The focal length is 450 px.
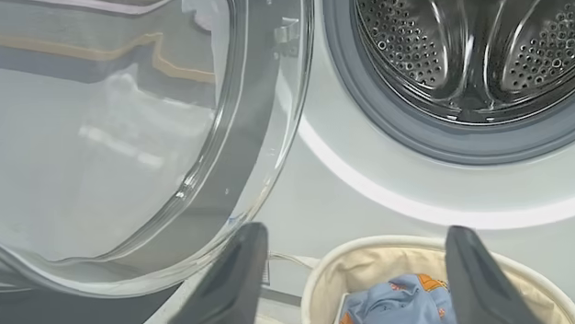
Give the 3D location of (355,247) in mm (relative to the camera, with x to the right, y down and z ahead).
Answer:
(85, 107, 556)

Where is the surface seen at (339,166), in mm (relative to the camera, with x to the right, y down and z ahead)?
(67, 6, 575)

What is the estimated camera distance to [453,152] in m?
0.513

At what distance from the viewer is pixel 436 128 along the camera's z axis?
52.4 centimetres

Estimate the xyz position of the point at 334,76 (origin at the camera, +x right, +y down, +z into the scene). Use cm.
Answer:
(5.6, -9.7, 52.8)

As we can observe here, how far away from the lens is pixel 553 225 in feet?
1.603

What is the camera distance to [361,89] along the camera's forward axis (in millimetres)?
525

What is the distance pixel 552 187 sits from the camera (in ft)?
1.597

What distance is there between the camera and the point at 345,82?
0.524 m

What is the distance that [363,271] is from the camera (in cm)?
57.4

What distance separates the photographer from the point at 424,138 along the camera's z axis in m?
0.521

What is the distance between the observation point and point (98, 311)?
1.196ft

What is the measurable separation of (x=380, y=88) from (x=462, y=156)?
0.126 m

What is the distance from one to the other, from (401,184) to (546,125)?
0.188 meters
